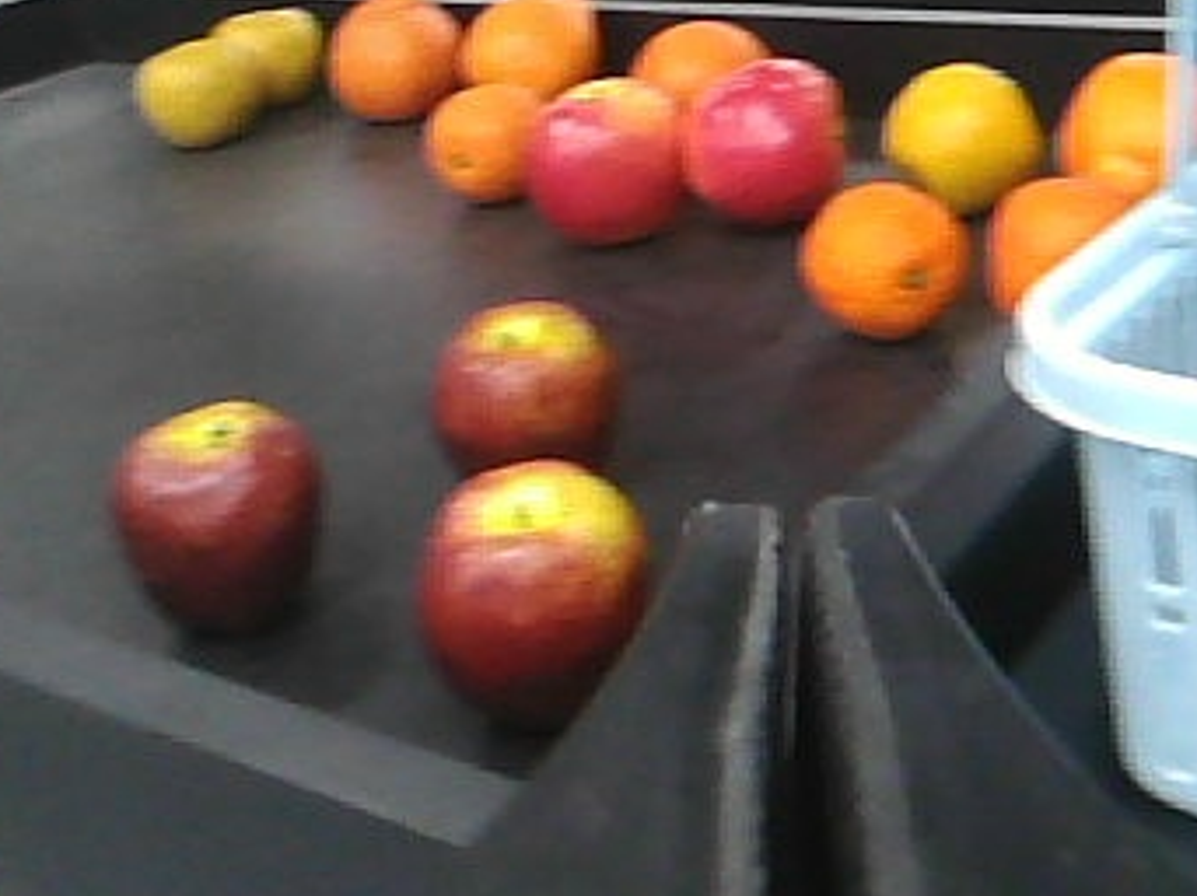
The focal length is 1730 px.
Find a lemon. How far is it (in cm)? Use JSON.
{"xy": [201, 96], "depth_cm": 127.3}
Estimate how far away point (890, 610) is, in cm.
10.0
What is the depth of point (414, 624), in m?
0.65
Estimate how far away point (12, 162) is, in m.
1.31
